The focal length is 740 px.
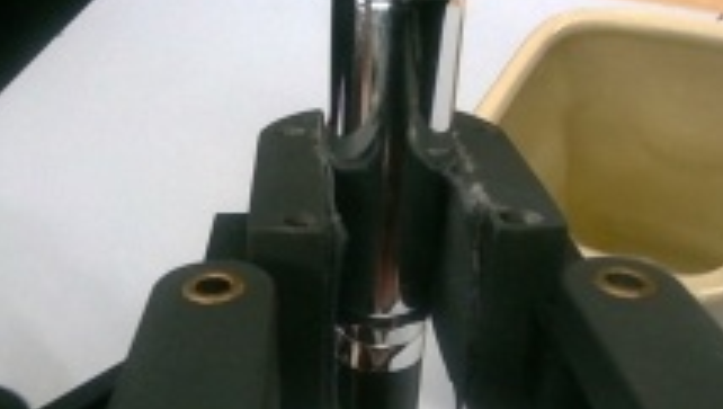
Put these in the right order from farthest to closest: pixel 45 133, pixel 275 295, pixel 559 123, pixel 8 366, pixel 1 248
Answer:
pixel 45 133
pixel 1 248
pixel 8 366
pixel 559 123
pixel 275 295

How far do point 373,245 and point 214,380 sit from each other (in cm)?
3.8

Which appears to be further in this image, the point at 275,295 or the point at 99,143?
the point at 99,143

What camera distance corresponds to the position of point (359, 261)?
0.10m

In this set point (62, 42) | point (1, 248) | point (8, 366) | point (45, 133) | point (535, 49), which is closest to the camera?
point (535, 49)

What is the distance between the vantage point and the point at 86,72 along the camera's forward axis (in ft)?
1.55

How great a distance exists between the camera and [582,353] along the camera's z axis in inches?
2.76

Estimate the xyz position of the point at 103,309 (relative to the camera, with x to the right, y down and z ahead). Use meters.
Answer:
(-0.127, 0.052, 0.355)

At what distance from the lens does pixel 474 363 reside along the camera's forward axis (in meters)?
0.08

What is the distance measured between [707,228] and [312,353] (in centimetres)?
22.0

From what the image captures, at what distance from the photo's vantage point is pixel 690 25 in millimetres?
200

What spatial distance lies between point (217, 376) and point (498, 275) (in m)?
0.03

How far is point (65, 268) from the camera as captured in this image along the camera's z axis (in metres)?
0.38

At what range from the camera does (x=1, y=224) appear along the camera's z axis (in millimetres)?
414

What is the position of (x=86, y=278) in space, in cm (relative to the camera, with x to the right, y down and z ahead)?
(-14.2, 3.8, 37.1)

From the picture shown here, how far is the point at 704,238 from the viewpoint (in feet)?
0.87

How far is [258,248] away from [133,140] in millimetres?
365

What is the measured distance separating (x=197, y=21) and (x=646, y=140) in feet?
1.03

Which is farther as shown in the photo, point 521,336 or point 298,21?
point 298,21

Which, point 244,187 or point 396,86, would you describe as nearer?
point 396,86

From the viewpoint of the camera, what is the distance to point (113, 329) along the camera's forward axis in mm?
346

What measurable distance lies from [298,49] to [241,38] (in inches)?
1.75

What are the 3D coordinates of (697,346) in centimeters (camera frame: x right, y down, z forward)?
(3.0, 1.3, 6.6)
